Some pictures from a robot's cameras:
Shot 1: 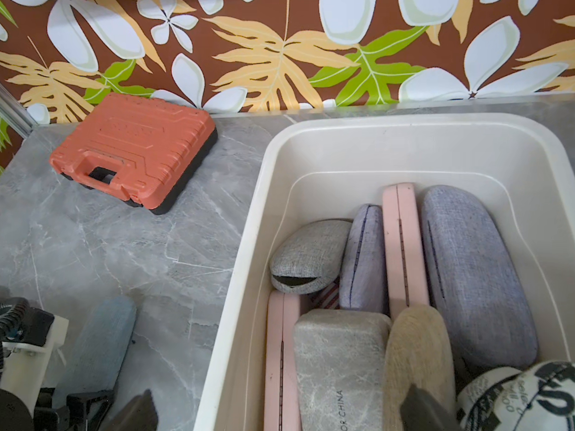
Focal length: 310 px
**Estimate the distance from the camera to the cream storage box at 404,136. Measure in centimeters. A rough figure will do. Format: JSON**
{"result_cm": 29}

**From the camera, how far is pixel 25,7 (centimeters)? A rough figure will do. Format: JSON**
{"result_cm": 54}

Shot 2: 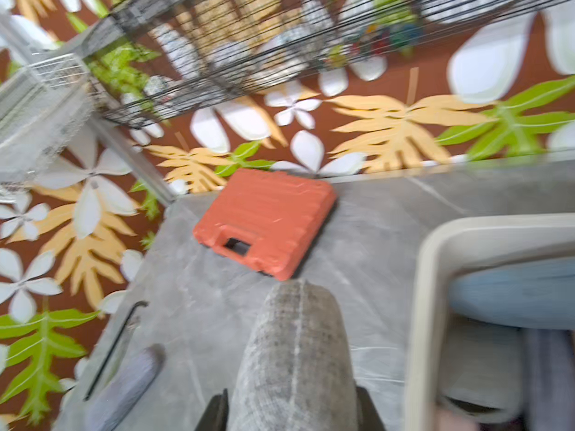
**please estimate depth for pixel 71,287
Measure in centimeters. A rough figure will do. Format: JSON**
{"result_cm": 68}

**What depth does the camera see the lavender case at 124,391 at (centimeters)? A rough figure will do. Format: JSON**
{"result_cm": 51}

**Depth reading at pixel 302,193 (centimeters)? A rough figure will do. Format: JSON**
{"result_cm": 58}

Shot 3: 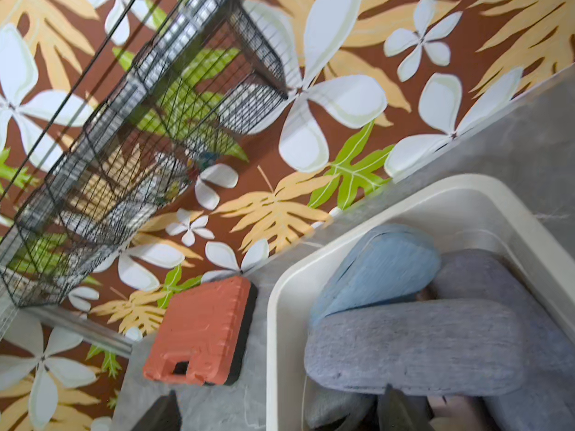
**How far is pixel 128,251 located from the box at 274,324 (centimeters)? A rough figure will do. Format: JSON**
{"result_cm": 51}

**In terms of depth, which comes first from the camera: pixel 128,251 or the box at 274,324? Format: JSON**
{"result": "box at 274,324"}

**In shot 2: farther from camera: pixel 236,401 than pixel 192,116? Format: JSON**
{"result": false}

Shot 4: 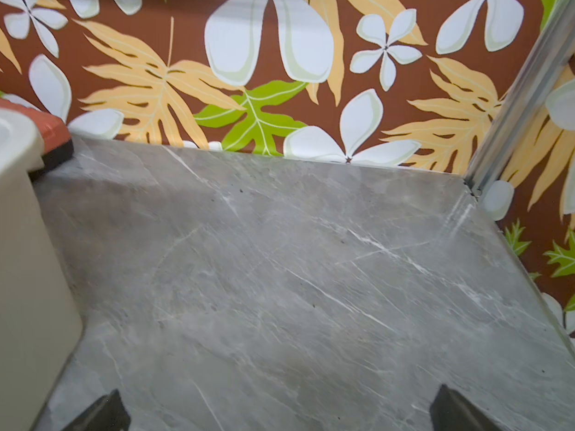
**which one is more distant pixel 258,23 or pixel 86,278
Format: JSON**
{"result": "pixel 258,23"}

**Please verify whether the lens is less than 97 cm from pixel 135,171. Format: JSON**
{"result": true}

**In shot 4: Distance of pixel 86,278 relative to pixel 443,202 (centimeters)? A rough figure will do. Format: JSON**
{"result_cm": 48}

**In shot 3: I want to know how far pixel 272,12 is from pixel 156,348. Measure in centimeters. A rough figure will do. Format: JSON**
{"result_cm": 64}

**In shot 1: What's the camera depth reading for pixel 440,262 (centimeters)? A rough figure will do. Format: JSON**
{"result_cm": 26}

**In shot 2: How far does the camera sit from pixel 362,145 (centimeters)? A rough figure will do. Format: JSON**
{"result_cm": 61}

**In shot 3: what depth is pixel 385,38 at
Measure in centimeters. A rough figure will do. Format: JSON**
{"result_cm": 46}

